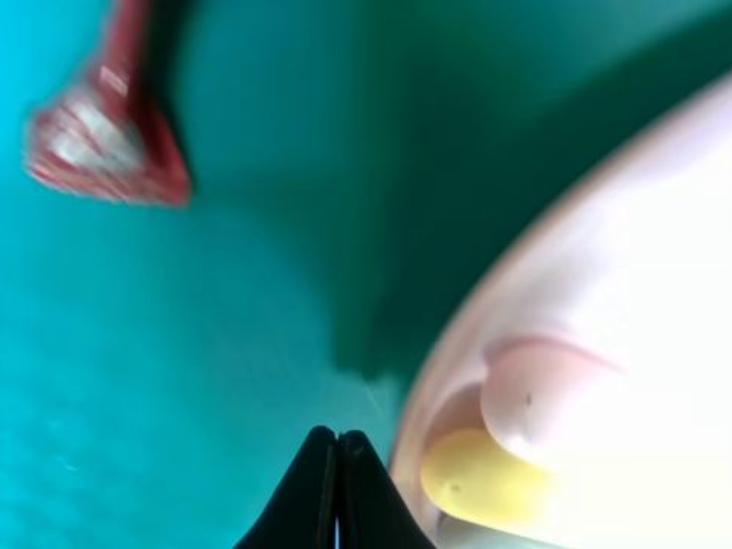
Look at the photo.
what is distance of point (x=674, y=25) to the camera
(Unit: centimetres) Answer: approx. 7.2 cm
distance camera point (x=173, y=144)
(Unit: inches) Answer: approx. 3.5 in
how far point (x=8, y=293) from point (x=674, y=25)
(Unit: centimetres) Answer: approx. 14.1 cm
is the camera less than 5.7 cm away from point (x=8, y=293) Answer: no
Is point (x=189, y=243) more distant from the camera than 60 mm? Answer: yes
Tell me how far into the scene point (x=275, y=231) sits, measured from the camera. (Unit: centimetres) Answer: approx. 9.4 cm
